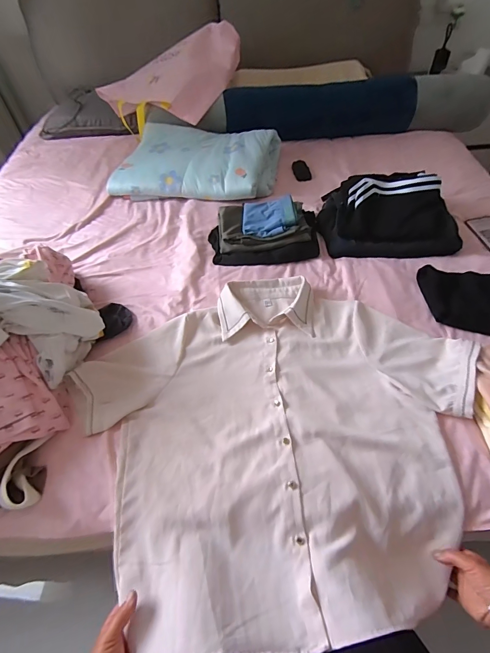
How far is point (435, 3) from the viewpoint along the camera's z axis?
5.753 feet

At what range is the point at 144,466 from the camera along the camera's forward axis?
0.588 meters

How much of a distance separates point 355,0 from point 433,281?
5.013ft

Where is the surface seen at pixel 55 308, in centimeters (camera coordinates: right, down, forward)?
(-34.9, -3.2, 64.5)

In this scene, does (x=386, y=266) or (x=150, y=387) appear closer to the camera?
(x=150, y=387)

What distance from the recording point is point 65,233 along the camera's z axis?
1.069 m

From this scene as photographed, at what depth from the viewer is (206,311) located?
779 millimetres

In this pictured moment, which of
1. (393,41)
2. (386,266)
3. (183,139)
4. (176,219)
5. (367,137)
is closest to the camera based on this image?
(386,266)

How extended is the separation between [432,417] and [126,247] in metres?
0.844

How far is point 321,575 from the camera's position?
47.6 cm

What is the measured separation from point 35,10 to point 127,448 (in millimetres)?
1954

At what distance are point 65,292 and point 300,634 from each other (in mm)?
686

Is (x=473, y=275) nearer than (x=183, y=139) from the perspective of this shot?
Yes

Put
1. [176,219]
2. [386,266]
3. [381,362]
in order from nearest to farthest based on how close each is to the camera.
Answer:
[381,362]
[386,266]
[176,219]

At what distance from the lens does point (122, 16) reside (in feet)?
5.290

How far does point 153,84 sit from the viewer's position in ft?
4.407

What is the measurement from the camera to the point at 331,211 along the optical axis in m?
0.954

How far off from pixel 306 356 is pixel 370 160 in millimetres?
882

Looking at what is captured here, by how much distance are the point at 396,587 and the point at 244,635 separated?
216mm

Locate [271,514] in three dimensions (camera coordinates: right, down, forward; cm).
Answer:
(4.0, 28.5, 53.0)

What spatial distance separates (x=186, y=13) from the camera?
1.646m

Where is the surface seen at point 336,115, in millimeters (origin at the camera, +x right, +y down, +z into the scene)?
(352, -807, 1342)

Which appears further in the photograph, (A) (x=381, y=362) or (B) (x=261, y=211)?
(B) (x=261, y=211)
